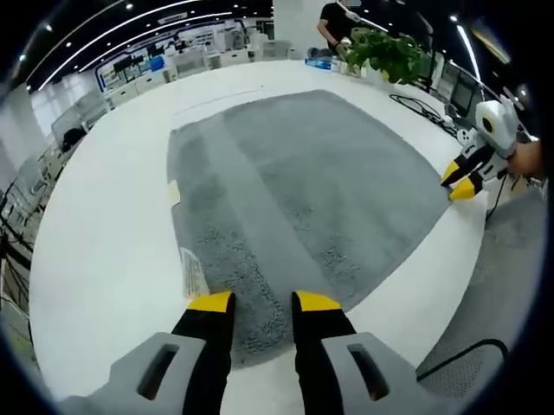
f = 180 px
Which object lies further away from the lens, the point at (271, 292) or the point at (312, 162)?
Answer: Of the two, the point at (271, 292) and the point at (312, 162), the farther is the point at (312, 162).
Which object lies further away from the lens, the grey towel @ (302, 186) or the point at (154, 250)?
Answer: Of the two, the grey towel @ (302, 186) and the point at (154, 250), the farther is the grey towel @ (302, 186).
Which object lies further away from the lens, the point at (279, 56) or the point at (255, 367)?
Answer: Of the two, the point at (279, 56) and the point at (255, 367), the farther is the point at (279, 56).
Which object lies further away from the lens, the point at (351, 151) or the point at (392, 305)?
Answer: Of the two, the point at (351, 151) and the point at (392, 305), the farther is the point at (351, 151).
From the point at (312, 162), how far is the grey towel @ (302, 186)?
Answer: The estimated distance from the grey towel @ (302, 186) to the point at (312, 162) is 0.043 m.
